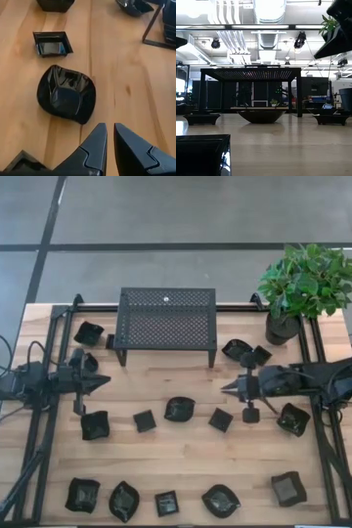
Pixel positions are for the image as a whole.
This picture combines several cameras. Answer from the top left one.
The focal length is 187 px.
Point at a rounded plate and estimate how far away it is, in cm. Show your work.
Position in the image: (66, 93)
Edges: (39, 84), (94, 103)
Span in the image = √((94 - 39)² + (103 - 84)²) = 58 px
Real span ≈ 8.5 cm
Distance = focal length × real span / span in the image = 187 × 8.5 / 58 = 27.4 cm
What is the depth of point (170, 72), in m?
0.394
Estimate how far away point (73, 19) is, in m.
0.421
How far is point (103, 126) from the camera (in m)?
0.099
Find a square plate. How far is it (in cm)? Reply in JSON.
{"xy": [52, 44], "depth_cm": 34.3}
